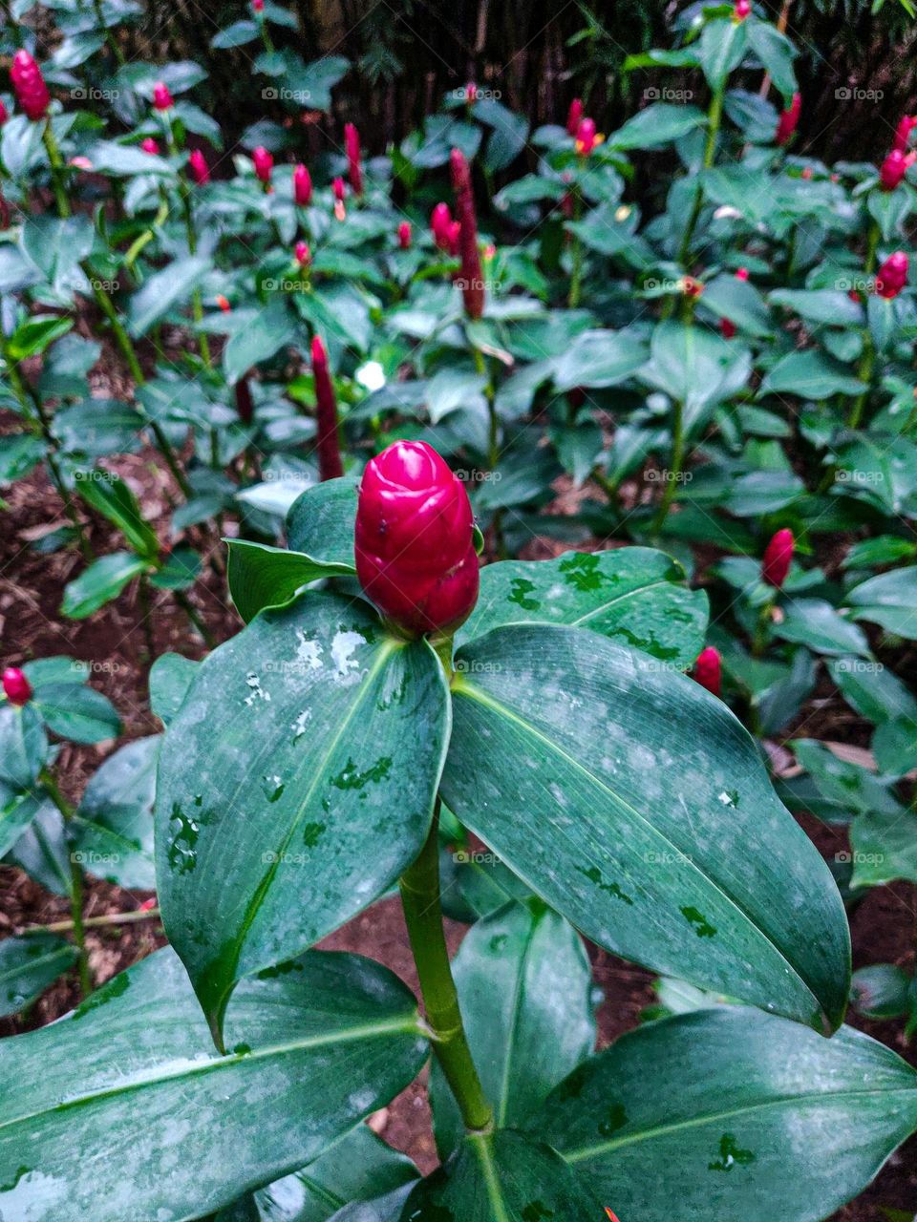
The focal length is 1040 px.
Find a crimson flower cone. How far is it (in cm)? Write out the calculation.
Location: (415, 539)
Edge pixels: (398, 441), (433, 632)
Size in the image = sqrt((433 - 398)^2 + (632 - 441)^2) = 194 px
True size: about 5.2 cm
Depth = focal length * true size / size in the image = 1040 * 5.2 / 194 = 27.9 cm
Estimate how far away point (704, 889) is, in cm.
28.9
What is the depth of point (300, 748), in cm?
28.2
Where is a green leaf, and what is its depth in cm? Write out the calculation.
Location: (292, 786)
Edge pixels: (201, 1002), (373, 614)
Size in the image = sqrt((373 - 201)^2 + (1002 - 614)^2) = 424 px
True size: about 11.3 cm
Depth = focal length * true size / size in the image = 1040 * 11.3 / 424 = 27.7 cm
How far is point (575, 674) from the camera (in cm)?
30.7
